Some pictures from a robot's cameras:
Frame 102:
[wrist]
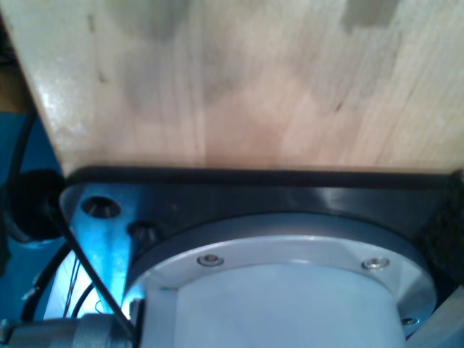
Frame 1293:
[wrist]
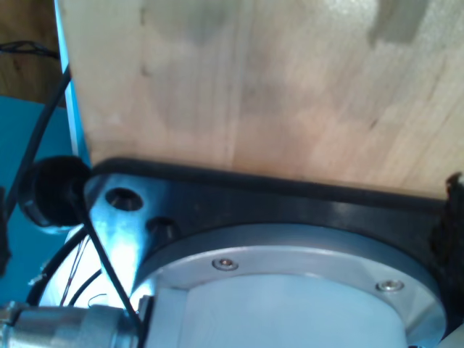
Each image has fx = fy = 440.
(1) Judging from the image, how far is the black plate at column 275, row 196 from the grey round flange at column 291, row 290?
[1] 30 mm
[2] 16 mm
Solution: 1
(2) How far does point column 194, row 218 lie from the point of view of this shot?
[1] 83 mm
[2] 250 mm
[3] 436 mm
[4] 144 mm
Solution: 4
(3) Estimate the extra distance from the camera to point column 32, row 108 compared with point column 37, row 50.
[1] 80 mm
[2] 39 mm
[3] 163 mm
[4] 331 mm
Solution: 3
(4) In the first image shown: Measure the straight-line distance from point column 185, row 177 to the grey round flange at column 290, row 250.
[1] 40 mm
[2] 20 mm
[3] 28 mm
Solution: 1
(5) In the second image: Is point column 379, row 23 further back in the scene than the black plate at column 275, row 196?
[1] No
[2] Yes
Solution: 1
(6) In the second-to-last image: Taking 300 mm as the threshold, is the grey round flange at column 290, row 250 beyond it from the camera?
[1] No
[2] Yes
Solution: 1
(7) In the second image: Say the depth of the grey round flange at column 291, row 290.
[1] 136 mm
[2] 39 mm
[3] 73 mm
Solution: 1
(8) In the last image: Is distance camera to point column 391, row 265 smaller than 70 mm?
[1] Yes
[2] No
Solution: 2
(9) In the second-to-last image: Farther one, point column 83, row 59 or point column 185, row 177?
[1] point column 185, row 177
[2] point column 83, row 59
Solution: 1
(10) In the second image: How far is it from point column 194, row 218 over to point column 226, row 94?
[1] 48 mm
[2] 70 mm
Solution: 1
